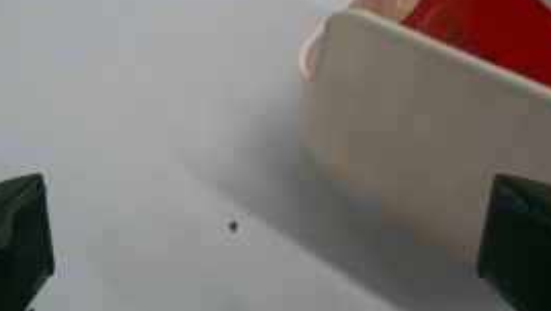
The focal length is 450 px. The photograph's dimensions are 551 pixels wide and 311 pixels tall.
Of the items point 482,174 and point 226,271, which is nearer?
point 482,174

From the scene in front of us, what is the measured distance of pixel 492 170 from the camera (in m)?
0.14

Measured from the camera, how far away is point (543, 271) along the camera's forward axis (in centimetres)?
7.8

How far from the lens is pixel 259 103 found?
0.757 feet

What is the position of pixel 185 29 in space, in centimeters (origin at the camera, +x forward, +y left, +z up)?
(26.3, 5.4, 7.5)

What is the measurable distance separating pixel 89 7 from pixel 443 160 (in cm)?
23.1

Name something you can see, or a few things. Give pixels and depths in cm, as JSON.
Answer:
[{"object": "bag", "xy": [547, 11], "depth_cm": 17.3}, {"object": "tray", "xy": [447, 138], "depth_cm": 14.3}]

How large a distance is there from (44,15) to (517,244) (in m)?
0.28

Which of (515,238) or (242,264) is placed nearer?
(515,238)

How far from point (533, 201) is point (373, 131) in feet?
0.28

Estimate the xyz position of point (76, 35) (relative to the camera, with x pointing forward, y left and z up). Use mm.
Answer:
(256, 120, 72)

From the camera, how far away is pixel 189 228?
18.8 centimetres

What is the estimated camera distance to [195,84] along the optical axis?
23.7cm

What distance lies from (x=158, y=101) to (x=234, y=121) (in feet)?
0.14

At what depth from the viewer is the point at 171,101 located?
0.23 m

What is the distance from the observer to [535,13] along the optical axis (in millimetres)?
176

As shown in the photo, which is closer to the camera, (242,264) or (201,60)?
(242,264)

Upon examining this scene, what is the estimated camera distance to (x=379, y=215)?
196mm
